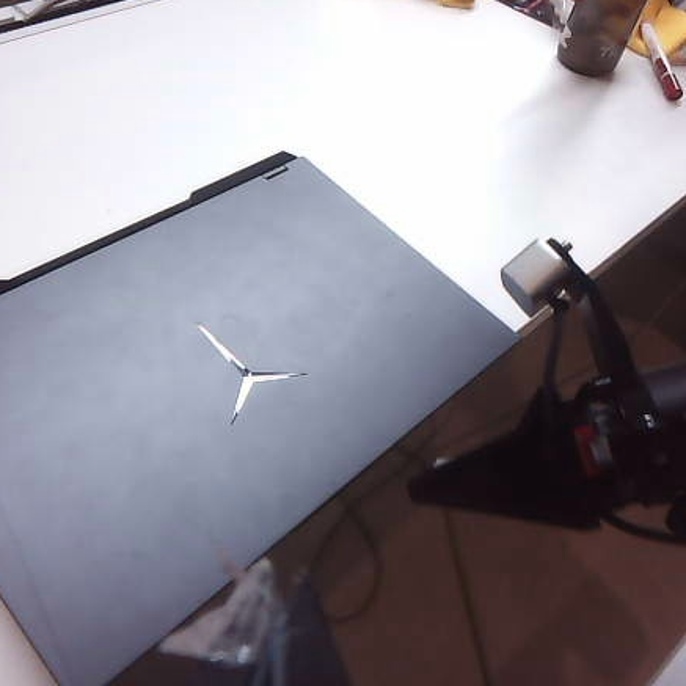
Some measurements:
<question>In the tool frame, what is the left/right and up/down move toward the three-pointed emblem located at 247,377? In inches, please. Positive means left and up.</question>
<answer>[+2.4, -7.3]</answer>
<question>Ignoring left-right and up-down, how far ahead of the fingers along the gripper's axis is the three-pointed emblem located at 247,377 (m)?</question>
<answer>0.322</answer>
